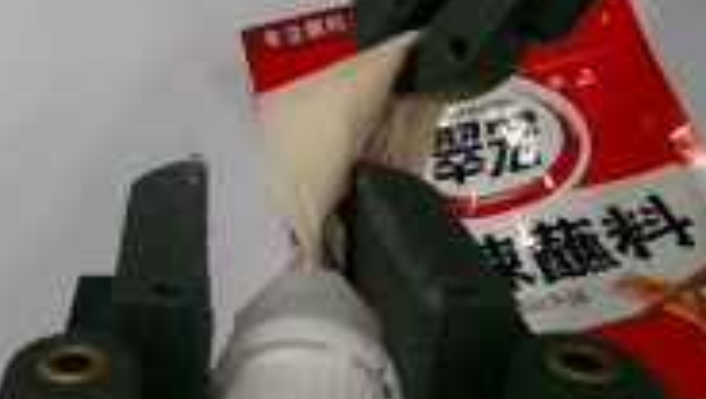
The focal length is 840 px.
From the lens, the red sachet @ (642, 258) is about 31 cm away.
Seen from the camera, pixel (166, 289) lies at a depth of 8 cm.
Pixel (665, 258) lies at roughly 30 cm from the camera.
Relative to the camera, pixel (55, 239) sits at a depth of 32 cm.
Between pixel (239, 189) and pixel (423, 63), the object deeper in the scene is pixel (239, 189).
